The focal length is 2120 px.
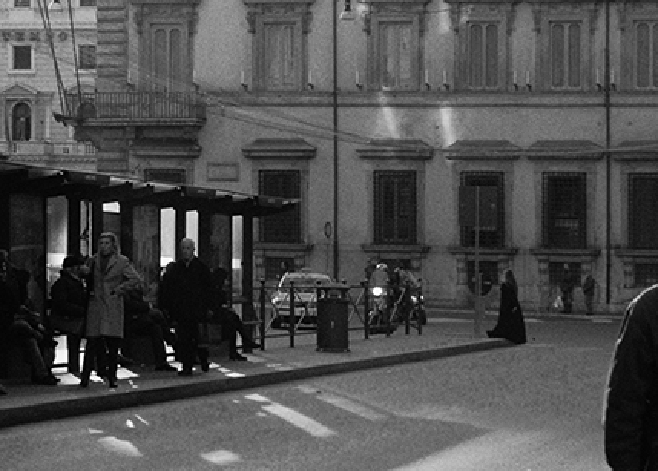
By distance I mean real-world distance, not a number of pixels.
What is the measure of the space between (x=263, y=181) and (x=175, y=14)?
546 centimetres

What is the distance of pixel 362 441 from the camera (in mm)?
19718

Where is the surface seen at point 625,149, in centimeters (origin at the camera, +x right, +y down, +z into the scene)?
(803, -233, 5780)

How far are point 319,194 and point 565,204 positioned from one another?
6.86m

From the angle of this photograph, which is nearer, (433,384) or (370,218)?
(433,384)

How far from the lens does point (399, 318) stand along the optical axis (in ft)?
155

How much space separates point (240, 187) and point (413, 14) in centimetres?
690

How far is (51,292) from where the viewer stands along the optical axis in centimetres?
2590

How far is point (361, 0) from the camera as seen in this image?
196ft

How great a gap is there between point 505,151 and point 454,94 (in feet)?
7.37

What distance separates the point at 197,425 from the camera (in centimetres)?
2098

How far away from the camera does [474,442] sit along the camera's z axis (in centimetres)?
1988

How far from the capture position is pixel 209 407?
23.6m

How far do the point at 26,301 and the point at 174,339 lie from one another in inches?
162

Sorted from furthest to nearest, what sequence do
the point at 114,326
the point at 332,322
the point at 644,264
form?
the point at 644,264
the point at 332,322
the point at 114,326

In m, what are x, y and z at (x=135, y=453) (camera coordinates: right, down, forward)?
(-1.64, 1.85, 17.97)

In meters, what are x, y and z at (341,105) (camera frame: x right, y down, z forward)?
(0.34, -3.66, 59.61)

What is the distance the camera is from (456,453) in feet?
61.4

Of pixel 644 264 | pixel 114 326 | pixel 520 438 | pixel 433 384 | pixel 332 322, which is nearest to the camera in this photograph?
pixel 520 438

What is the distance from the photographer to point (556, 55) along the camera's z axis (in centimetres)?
5888

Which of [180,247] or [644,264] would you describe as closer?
[180,247]

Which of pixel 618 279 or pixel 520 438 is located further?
pixel 618 279

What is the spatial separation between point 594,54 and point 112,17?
13.8 meters
